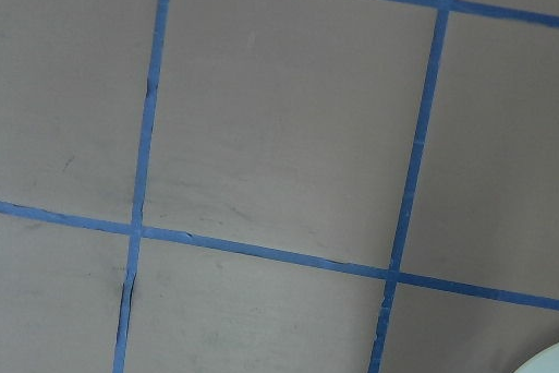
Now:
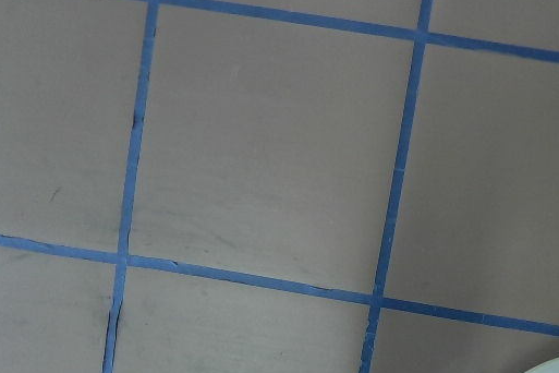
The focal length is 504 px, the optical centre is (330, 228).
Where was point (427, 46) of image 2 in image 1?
[451, 14]
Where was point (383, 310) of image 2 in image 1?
[398, 285]
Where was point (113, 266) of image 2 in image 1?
[127, 238]
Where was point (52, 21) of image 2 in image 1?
out of view
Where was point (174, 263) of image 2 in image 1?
[189, 235]
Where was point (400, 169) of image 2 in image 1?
[420, 142]
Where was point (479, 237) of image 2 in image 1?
[499, 212]
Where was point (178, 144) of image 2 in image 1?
[192, 114]
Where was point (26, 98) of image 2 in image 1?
[37, 64]
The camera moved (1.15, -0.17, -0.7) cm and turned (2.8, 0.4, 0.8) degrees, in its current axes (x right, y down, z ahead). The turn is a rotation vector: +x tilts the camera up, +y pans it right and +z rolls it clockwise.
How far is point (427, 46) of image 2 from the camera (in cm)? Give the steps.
Match in image 1: (451, 14)
Lens distortion: small
With the camera's turn undone = (451, 14) rotated by (-2.8, -0.4, -0.8) degrees = (442, 41)
Parallax in x = 442 - 427 = 15 px
Pixels from centre = 442 - 330 = 112 px
Depth = (focal length × move right - pixels from centre × move ahead) / parallax = (504 × 1.15 - 112 × (-0.7)) / 15 = (579.6 - (-78.4)) / 15 = 658 / 15 = 43.9 cm
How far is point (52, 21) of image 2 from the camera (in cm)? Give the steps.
Match in image 1: out of view, so can't triangulate
Depth ≈ 45.2 cm
